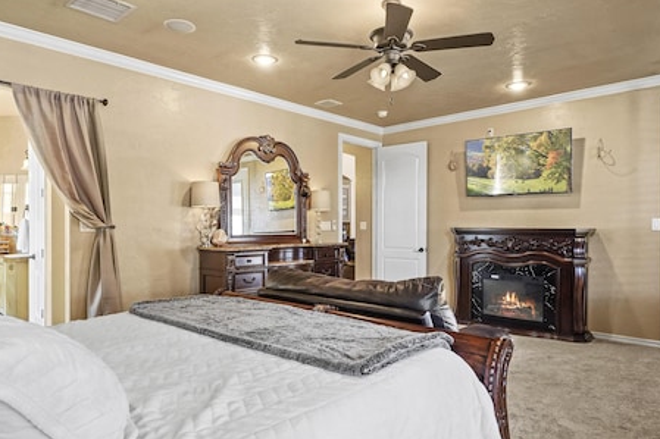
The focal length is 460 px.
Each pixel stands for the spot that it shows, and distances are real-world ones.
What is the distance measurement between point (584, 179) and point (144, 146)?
14.8 ft

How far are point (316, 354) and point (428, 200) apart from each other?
5.01 metres

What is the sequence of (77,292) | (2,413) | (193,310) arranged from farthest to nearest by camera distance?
(77,292) > (193,310) > (2,413)

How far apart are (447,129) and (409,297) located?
4.49 meters

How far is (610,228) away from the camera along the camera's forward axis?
4.77 m

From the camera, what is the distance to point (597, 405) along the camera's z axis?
2.97 metres

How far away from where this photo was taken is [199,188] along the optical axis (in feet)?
14.3

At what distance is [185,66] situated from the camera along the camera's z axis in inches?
165

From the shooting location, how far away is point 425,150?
625 centimetres

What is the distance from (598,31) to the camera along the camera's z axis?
11.1ft

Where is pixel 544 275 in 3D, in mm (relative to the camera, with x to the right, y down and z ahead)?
(2344, 612, 4931)

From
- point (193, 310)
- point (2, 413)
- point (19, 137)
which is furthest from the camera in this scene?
point (19, 137)

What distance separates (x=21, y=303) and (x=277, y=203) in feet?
9.20

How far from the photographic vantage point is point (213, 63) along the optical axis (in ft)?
13.5

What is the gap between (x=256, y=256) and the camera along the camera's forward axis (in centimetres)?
448

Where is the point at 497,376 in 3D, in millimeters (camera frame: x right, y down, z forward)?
(616, 578, 1655)

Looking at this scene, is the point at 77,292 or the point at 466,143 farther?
the point at 466,143

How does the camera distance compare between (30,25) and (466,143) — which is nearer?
(30,25)

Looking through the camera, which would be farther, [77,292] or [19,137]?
[19,137]

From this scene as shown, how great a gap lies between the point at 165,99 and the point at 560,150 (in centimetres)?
414

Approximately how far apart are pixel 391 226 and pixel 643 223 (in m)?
3.03

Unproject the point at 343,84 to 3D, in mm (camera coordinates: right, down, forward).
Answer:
(138, -1368, 4663)

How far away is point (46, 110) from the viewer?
353 centimetres
